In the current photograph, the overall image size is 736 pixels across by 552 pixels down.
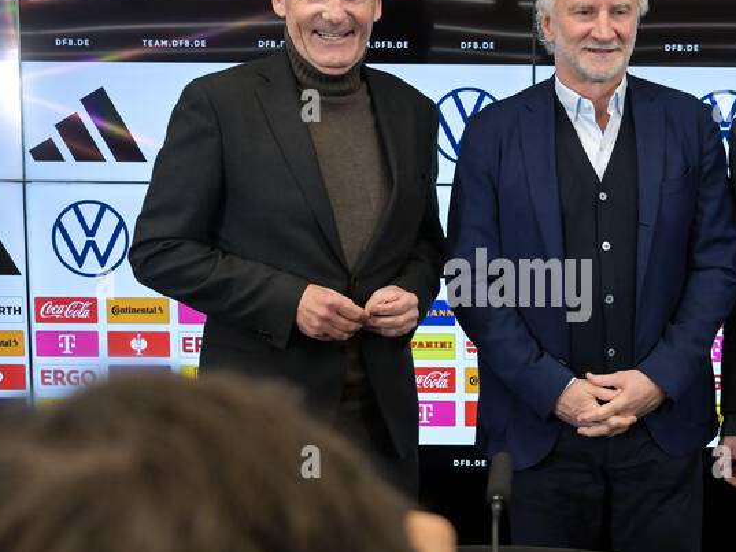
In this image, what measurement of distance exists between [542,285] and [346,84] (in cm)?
64

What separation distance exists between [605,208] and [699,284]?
0.27 meters

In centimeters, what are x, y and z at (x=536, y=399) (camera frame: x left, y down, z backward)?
(-37, 27, -281)

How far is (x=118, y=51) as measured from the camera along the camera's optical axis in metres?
3.63

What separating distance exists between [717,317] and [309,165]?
96 centimetres

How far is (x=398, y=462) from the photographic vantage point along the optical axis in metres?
2.92

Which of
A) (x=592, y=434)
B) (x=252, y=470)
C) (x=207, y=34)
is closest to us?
(x=252, y=470)

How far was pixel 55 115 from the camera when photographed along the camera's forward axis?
366 centimetres

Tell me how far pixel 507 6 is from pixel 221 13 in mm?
766

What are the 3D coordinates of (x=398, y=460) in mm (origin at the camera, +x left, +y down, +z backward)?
(-68, 415, -2921)

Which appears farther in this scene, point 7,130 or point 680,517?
point 7,130

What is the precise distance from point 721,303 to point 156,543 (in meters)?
2.40

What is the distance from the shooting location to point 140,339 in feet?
12.0

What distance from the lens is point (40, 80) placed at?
3.66 m

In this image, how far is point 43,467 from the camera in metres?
0.63

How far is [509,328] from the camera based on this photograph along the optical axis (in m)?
2.83

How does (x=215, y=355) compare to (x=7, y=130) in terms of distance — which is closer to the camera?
(x=215, y=355)

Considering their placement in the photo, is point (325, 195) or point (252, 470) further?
point (325, 195)

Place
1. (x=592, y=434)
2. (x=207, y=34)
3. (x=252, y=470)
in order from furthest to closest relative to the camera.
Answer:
1. (x=207, y=34)
2. (x=592, y=434)
3. (x=252, y=470)

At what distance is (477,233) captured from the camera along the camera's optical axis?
115 inches

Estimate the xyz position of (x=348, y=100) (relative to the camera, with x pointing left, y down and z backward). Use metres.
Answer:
(0.04, -0.40, -3.02)

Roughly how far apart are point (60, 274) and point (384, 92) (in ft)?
3.82

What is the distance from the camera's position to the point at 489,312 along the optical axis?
285 cm
